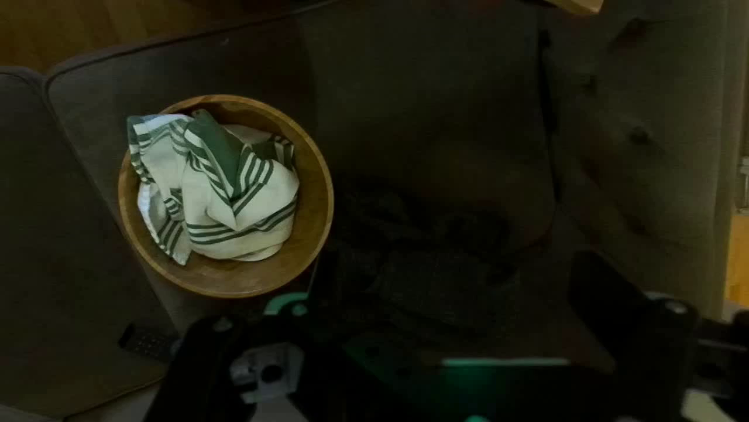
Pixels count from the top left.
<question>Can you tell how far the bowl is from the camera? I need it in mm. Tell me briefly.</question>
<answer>Its depth is about 660 mm.</answer>
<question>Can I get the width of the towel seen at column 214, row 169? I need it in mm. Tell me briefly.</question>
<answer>That'd be about 218 mm.</answer>
